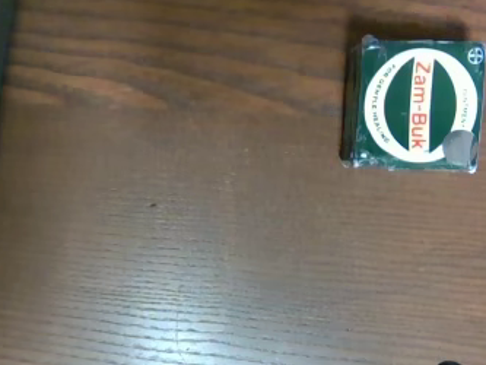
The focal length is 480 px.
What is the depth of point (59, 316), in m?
0.28
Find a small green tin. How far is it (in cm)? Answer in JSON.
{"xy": [415, 89], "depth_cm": 23.3}
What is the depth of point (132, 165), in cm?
26.9
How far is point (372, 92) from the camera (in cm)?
23.3
